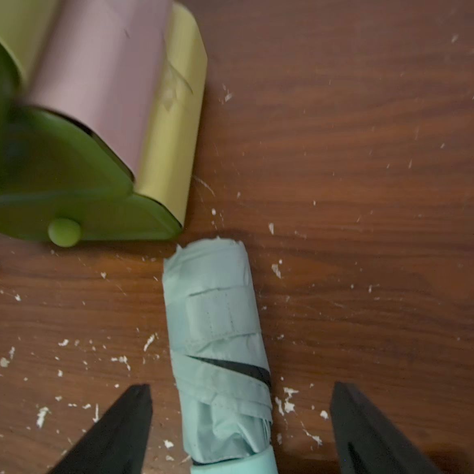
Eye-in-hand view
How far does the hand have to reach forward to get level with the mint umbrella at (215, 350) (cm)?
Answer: 7 cm
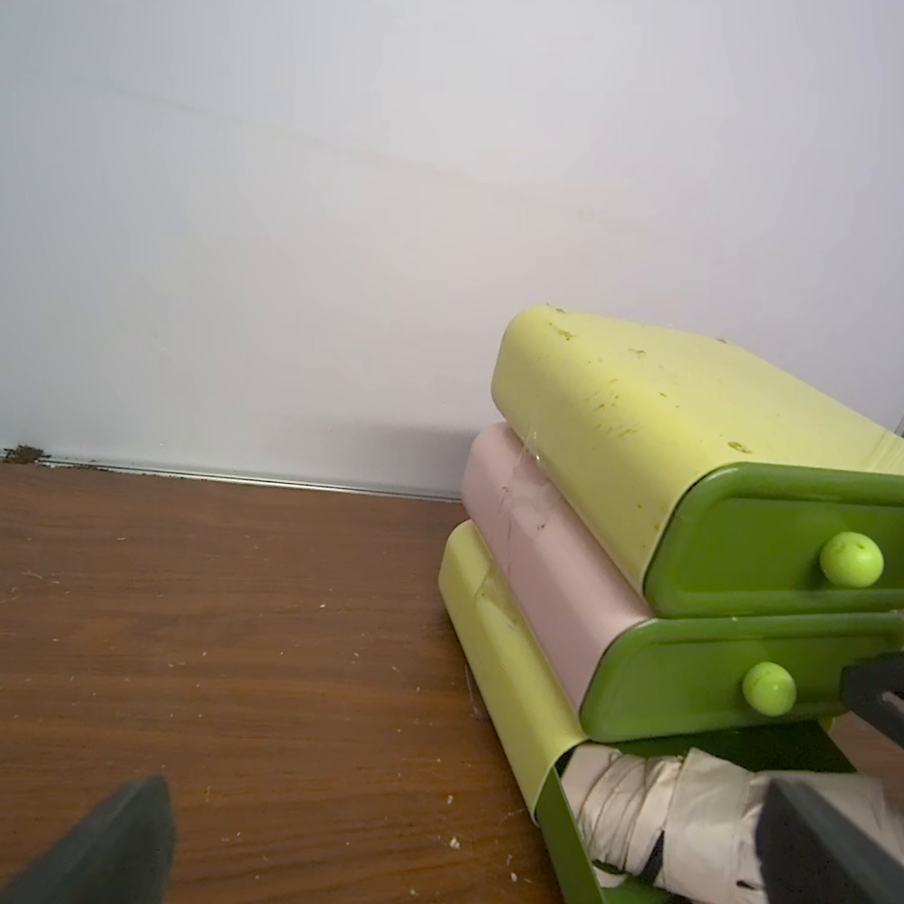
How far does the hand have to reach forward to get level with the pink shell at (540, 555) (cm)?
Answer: 20 cm
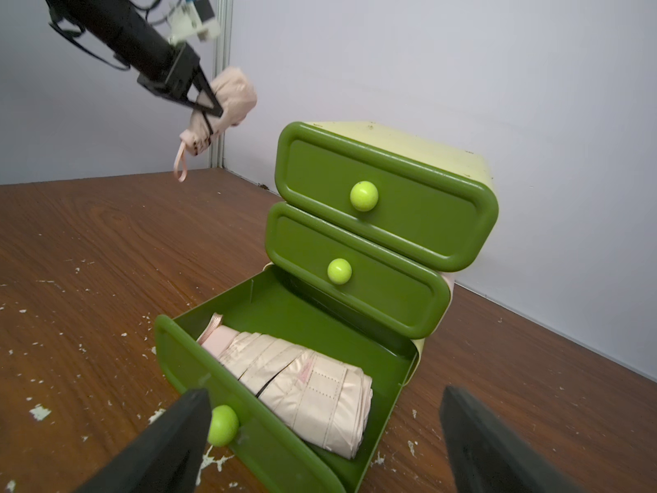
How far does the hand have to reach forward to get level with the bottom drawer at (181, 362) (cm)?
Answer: 11 cm
